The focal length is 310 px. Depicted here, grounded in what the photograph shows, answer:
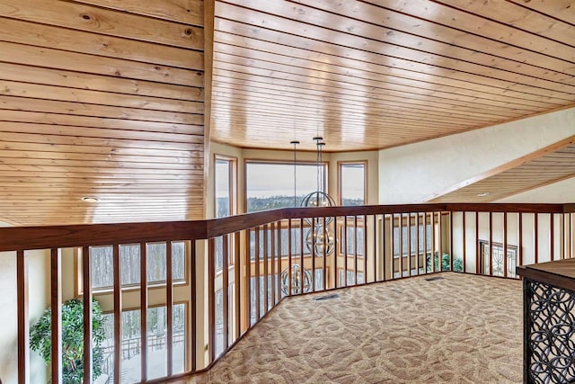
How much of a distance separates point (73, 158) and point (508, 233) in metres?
9.70

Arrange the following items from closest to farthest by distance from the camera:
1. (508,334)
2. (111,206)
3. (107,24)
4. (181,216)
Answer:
(107,24), (508,334), (111,206), (181,216)

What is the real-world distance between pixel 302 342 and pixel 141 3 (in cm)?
249

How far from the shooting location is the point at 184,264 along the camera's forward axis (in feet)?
21.8

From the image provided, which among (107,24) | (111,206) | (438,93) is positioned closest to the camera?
(107,24)

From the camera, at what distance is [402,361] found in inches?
84.2

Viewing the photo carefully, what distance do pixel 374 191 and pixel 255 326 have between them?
5.66m

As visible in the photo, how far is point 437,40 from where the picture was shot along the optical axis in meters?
2.11

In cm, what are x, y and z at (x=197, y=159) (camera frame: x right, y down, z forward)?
(-104, -37, 353)

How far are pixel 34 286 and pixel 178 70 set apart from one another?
5284mm

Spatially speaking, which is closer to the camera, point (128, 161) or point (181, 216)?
point (128, 161)

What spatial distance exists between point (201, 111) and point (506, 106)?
11.8 feet

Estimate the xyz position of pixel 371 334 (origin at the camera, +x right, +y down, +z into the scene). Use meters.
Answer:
(0.69, 1.17, 2.51)

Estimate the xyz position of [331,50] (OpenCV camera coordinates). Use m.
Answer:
(0.32, -1.03, 2.22)

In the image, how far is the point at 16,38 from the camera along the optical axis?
1.71m

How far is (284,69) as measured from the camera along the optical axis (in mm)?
2520

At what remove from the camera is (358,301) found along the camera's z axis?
3.22 meters

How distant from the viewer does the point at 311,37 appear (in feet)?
6.64

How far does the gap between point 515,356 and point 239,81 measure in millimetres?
3033

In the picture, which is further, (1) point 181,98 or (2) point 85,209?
(2) point 85,209

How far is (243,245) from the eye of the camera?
6.68 metres

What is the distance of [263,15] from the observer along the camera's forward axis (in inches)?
70.0
